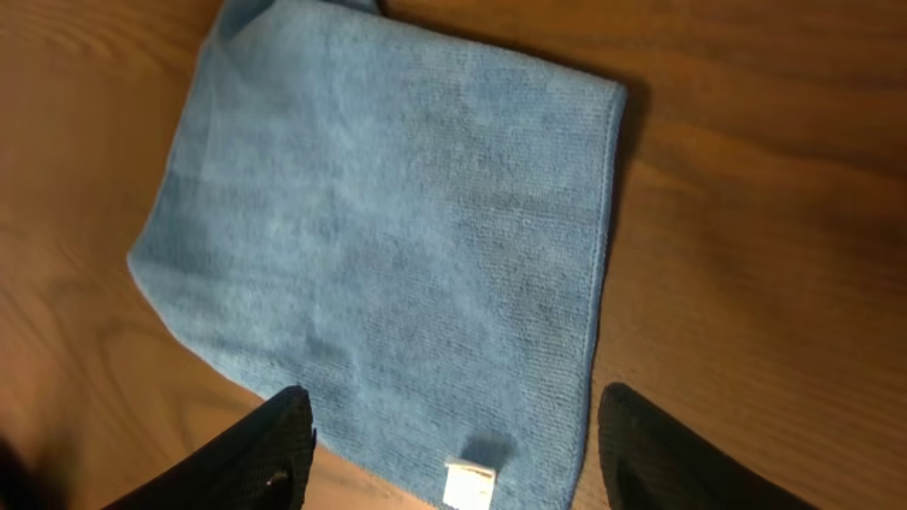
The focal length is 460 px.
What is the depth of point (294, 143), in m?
0.270
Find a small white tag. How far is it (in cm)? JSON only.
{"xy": [471, 476], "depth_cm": 20.8}
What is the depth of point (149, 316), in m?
0.333
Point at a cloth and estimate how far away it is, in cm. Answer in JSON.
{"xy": [366, 257], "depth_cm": 24.2}
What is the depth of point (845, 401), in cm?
15.0
